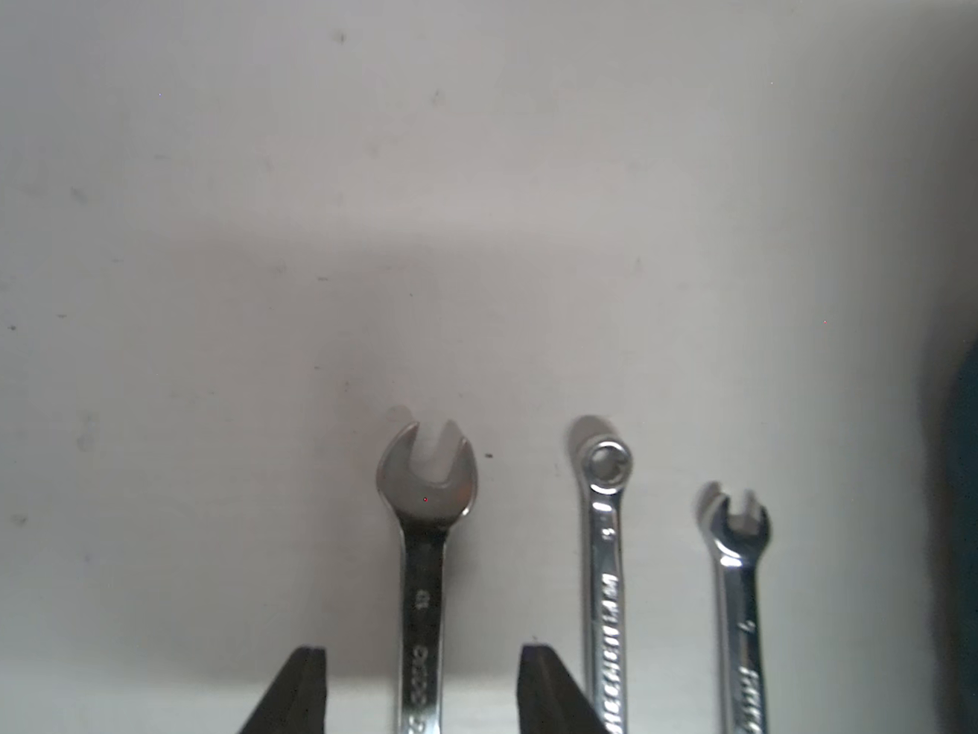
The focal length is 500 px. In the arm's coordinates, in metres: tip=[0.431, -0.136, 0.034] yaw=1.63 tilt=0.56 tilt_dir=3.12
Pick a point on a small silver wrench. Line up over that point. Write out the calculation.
Small silver wrench: pixel (605, 458)
Going straight down, the gripper lands at: (423, 623)
Error right in the image: about 0.044 m
Error up in the image: about 0.035 m
Image right, in the arm's axes = (cos(yaw), sin(yaw)) = (cos(1.63), sin(1.63)) = (-0.059, 0.998)
Image up, in the arm's axes = (-sin(yaw), cos(yaw)) = (-0.998, -0.059)
Move = error right * image right + error up * image up = 0.044 * (-0.059, 0.998) + 0.035 * (-0.998, -0.059) = (-0.038, 0.042) m
New position = tip + move = (0.431, -0.136) + (-0.038, 0.042) = (0.393, -0.094) m
Distance to move = sqrt((-0.038)^2 + 0.042^2) = 0.057 m
Already lined up (within 0.02 m)? 0.057 >= 0.02, so no
